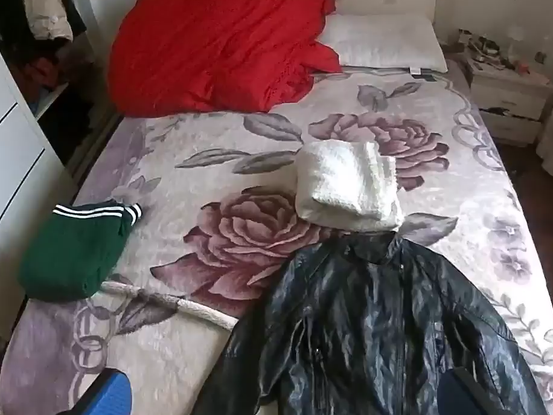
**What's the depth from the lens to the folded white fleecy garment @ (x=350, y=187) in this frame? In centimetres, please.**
approximately 87.2 centimetres

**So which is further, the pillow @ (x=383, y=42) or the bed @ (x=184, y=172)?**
the pillow

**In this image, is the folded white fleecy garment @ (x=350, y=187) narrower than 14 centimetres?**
no

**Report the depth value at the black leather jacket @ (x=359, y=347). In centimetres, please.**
approximately 71.0 centimetres

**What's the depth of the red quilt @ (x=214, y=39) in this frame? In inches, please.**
approximately 46.3 inches

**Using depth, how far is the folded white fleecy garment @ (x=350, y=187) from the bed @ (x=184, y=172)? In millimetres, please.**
approximately 498 millimetres

